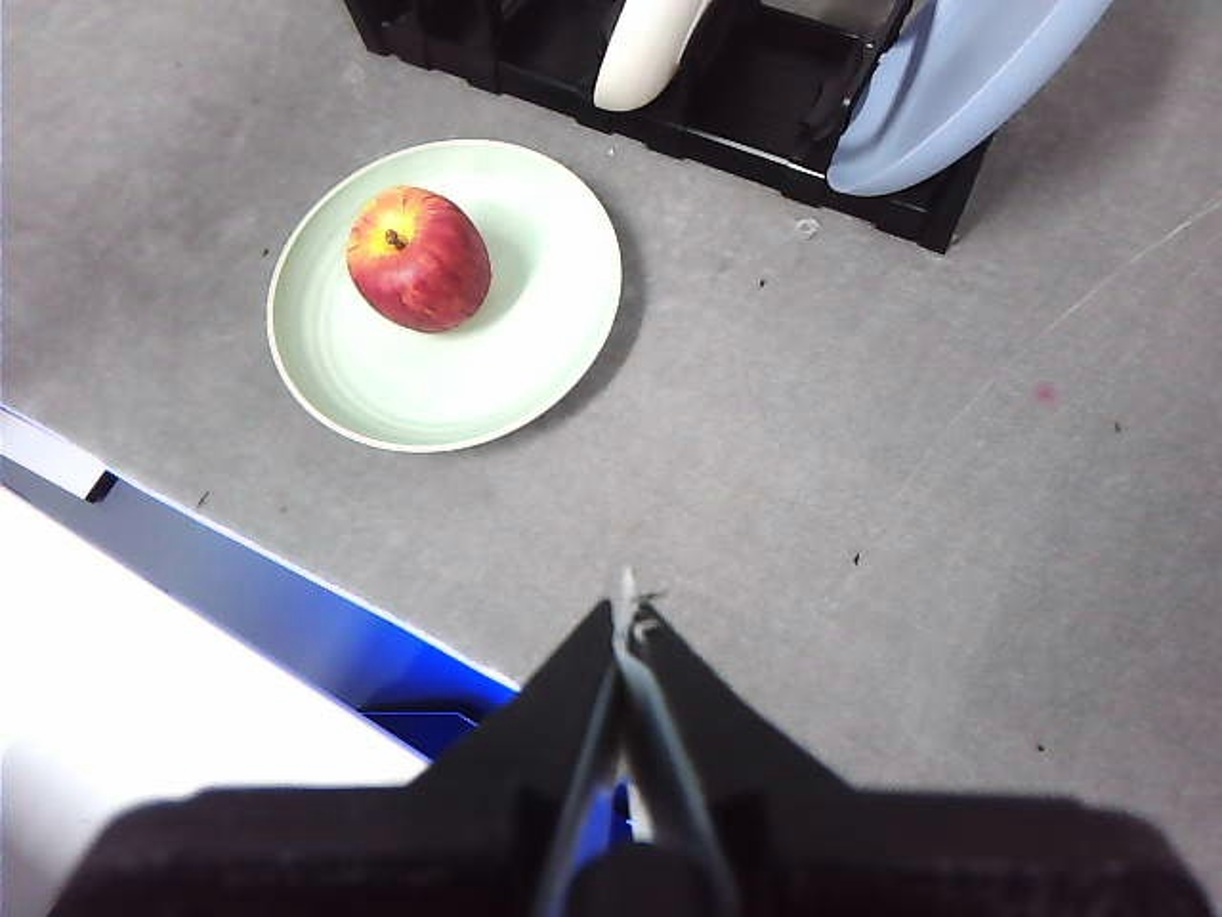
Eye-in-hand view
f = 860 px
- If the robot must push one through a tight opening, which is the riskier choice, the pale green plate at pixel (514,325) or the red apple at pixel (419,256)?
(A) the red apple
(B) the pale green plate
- B
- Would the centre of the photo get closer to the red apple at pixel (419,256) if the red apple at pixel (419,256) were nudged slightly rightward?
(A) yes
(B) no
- A
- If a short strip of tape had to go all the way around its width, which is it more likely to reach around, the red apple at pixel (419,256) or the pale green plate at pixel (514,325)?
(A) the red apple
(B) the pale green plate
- A
